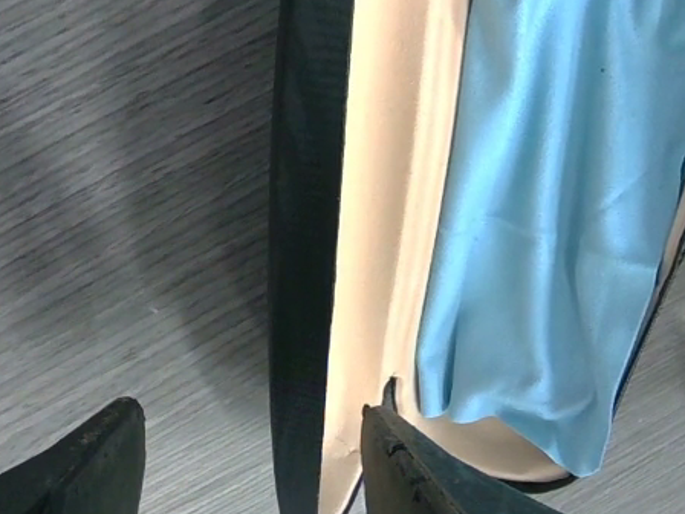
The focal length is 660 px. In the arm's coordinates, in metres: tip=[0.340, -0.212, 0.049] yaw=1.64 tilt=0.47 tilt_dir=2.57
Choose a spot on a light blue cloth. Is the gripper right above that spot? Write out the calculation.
Light blue cloth: pixel (601, 37)
Spot straight below the gripper: (215, 343)
Error right in the picture ≈ 0.076 m
Error up in the picture ≈ 0.076 m
Picture right, in the arm's axes = (cos(yaw), sin(yaw)) = (cos(1.64), sin(1.64)) = (-0.069, 0.998)
Picture up, in the arm's axes = (-sin(yaw), cos(yaw)) = (-0.998, -0.069)
Move = error right × picture right + error up × picture up = 0.076 × (-0.069, 0.998) + 0.076 × (-0.998, -0.069) = (-0.081, 0.071) m
Target = tip + move = (0.340, -0.212) + (-0.081, 0.071) = (0.259, -0.141) m
Distance to move = √((-0.081)² + 0.071²) = 0.108 m
Lined up (within 0.02 m)? 0.108 ≥ 0.02, so no
